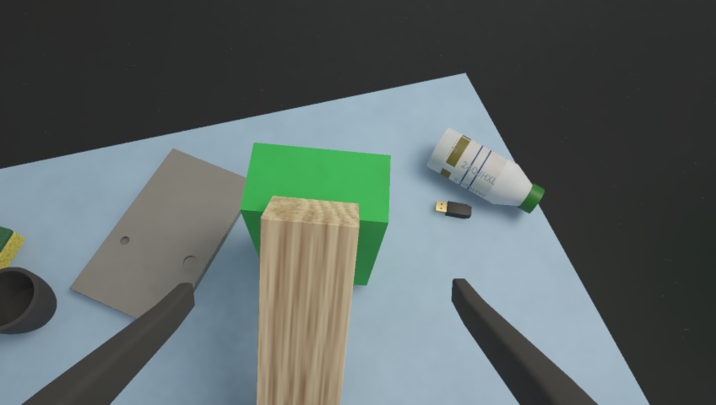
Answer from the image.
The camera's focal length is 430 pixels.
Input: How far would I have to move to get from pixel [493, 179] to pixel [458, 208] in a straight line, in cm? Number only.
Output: 5
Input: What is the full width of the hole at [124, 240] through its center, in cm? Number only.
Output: 1
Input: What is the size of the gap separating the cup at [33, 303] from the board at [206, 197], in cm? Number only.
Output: 1
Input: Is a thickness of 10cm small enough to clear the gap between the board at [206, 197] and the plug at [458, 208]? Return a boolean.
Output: True
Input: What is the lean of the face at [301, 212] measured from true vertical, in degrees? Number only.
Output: 46
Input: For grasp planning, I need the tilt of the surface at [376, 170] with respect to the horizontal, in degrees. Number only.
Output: 0
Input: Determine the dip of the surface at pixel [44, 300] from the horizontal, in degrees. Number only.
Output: 87
